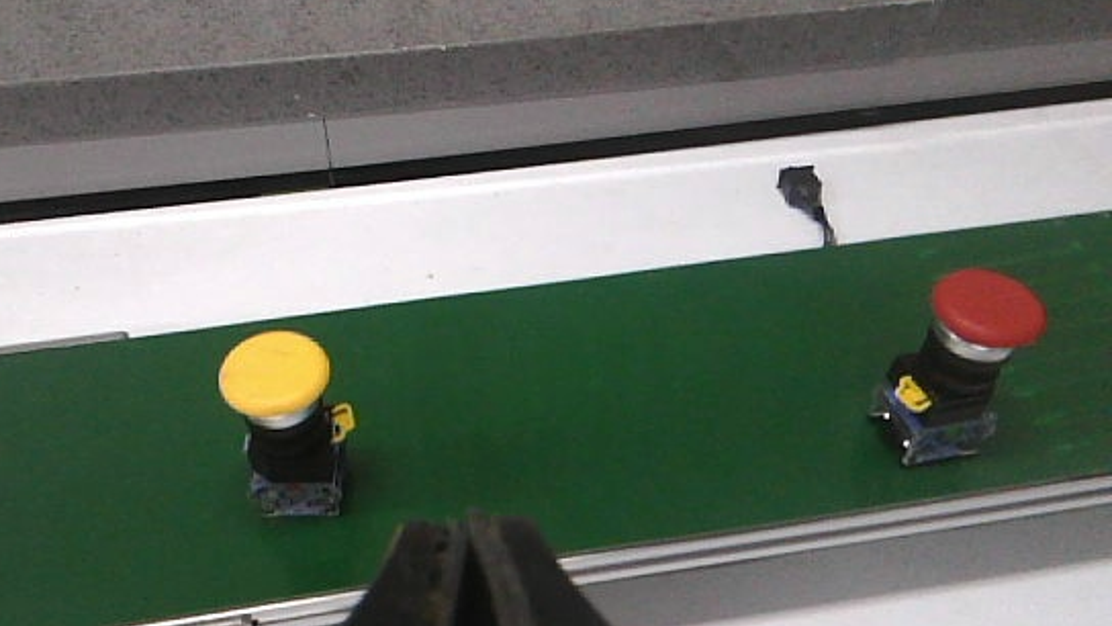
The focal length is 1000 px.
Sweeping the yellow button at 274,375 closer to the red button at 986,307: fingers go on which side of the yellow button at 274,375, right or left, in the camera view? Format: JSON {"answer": "left"}
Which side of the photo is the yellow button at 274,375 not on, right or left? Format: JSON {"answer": "right"}
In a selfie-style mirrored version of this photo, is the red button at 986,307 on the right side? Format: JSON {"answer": "no"}
